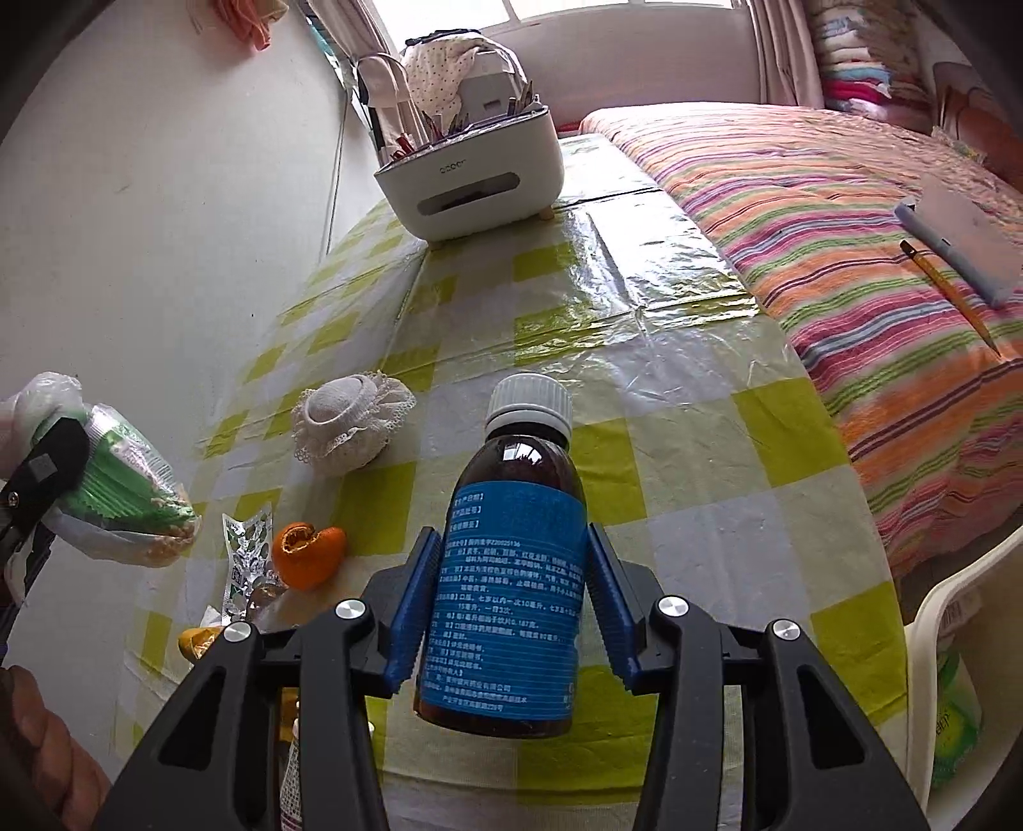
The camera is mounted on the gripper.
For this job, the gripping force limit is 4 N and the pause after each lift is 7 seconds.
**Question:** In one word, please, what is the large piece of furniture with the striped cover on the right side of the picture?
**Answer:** Bed

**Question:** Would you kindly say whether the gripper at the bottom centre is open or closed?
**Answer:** Partly open, around an object.

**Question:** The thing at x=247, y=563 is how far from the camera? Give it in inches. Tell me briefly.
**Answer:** The depth of the thing at x=247, y=563 is 7.7 inches.

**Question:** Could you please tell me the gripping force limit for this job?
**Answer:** The gripping force limit is 4 N.

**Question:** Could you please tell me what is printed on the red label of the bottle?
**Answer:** The label is blue, not red.

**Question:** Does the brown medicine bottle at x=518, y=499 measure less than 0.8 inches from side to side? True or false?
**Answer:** False

